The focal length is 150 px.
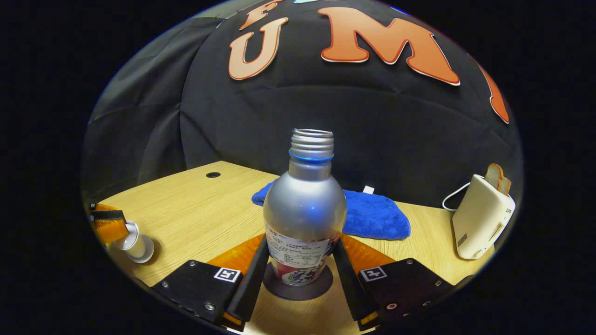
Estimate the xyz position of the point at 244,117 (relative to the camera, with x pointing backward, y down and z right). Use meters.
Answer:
(-0.438, -0.201, -0.182)

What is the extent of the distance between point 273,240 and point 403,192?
1.204 ft

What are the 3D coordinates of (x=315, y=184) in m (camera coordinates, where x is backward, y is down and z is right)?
(-0.084, 0.009, 0.009)

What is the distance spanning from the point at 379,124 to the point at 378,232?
0.818ft

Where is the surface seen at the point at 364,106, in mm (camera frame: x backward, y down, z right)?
(-276, -160, 142)

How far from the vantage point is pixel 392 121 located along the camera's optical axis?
0.262 m

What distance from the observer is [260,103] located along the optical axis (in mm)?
388

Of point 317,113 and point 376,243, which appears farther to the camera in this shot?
point 317,113

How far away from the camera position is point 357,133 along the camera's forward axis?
1.026 feet

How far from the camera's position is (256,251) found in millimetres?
103

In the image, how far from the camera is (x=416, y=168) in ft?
0.912

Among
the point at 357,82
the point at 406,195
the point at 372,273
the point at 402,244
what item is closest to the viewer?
the point at 372,273

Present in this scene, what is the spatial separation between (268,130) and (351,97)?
253mm

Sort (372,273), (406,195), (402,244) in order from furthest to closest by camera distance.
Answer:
(406,195) → (402,244) → (372,273)

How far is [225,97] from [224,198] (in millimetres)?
420

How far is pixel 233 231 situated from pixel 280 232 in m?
0.175

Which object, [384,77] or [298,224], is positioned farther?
[384,77]

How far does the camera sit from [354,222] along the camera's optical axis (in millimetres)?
234

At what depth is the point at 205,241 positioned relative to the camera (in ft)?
0.583

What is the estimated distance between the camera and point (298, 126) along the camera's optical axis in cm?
37.0

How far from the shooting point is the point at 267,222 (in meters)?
0.092

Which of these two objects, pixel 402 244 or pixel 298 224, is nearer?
pixel 298 224

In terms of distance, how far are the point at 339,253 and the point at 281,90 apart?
1.337 feet
